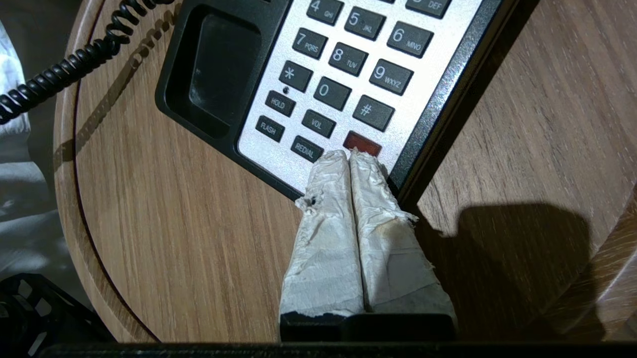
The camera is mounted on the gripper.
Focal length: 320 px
| sensor-to-REDIAL key at pixel (306, 148) distance | 14.0 centimeters |
| the red key at pixel (362, 142) depth (from camera) | 12.9 centimeters |
| the point at (128, 230) z-depth | 22.8 centimeters |
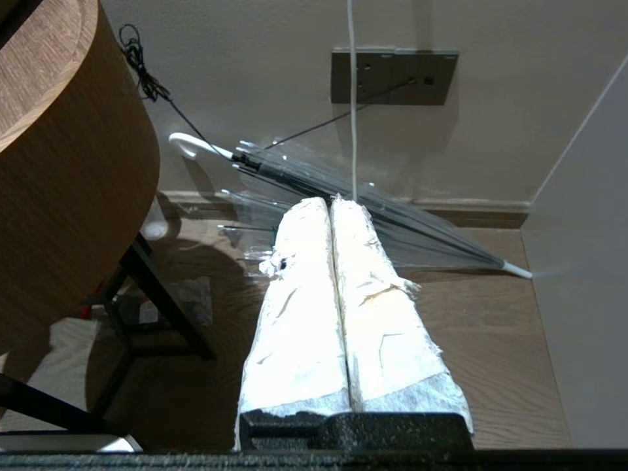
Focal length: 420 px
| sensor-to-floor at pixel (480, 340) distance | 78.7 centimeters |
| the point at (404, 210) depth (from camera) | 79.9 centimeters |
| the point at (498, 112) z-depth | 67.7 centimeters |
